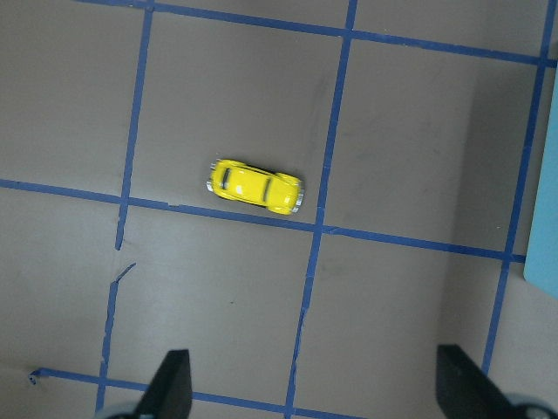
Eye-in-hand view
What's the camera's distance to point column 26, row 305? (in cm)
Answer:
approx. 52.3cm
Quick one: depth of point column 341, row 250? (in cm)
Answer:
approx. 51.0cm
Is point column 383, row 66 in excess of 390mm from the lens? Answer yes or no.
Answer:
yes
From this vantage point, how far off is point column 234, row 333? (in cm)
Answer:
approx. 52.0cm
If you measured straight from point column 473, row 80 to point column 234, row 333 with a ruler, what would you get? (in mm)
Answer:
approx. 433mm
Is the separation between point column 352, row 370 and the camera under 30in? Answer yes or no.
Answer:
yes
